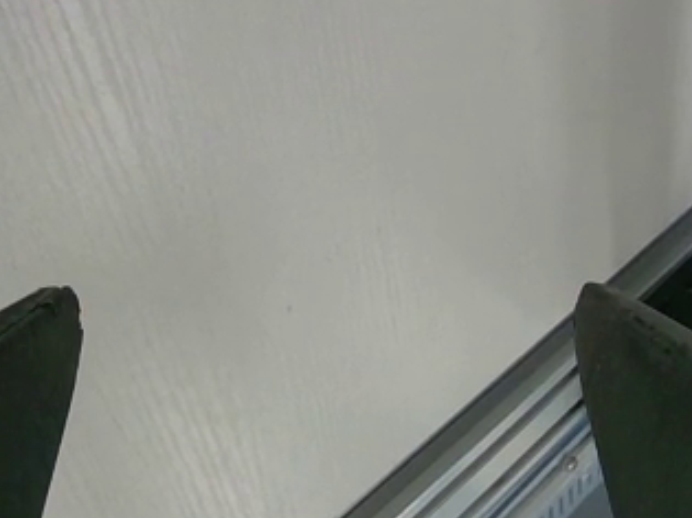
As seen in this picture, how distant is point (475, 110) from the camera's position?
390 mm

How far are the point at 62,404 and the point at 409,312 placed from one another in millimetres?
276

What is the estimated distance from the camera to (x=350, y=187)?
1.152 feet

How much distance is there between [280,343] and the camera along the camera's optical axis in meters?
0.353

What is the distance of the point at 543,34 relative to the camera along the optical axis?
0.407 meters

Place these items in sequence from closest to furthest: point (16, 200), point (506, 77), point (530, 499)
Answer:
1. point (16, 200)
2. point (506, 77)
3. point (530, 499)

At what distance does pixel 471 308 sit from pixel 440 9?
0.158 metres

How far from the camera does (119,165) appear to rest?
27.4 cm

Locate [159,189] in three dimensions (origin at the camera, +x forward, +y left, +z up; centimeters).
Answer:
(28.8, 6.3, 2.4)

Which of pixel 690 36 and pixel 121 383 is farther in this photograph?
pixel 690 36

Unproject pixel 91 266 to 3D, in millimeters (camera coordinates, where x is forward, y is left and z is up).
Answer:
(280, 84, -2)

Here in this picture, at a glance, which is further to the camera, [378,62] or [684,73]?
[684,73]

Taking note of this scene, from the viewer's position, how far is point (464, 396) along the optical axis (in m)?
0.463

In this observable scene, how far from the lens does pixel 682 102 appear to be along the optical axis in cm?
52.8

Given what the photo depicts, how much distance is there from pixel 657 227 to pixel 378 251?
260 mm

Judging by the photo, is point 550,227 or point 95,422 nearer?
point 95,422

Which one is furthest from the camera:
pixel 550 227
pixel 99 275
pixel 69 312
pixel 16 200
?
pixel 550 227

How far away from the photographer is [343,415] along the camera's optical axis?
1.304ft

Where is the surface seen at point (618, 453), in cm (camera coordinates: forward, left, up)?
(13.0, -4.0, -2.8)

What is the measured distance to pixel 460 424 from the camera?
470mm

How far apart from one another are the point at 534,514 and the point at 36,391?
1.585 ft

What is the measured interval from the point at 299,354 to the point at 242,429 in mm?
38

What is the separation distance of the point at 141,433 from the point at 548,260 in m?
0.252
